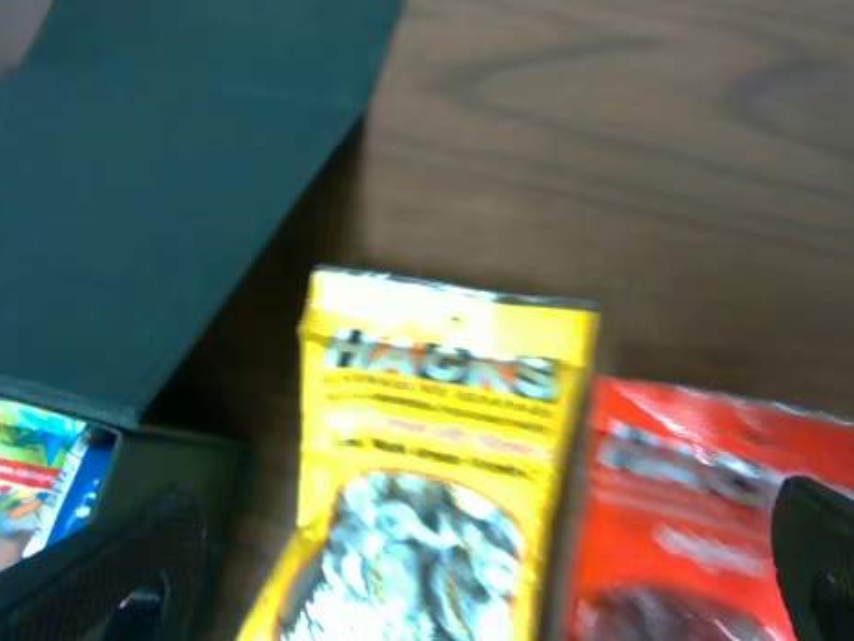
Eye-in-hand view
- How far away along the pointing direction is the yellow packet seen at (445, 366) from the gripper fingertips? (in centimeters)
- 12.3 centimeters forward.
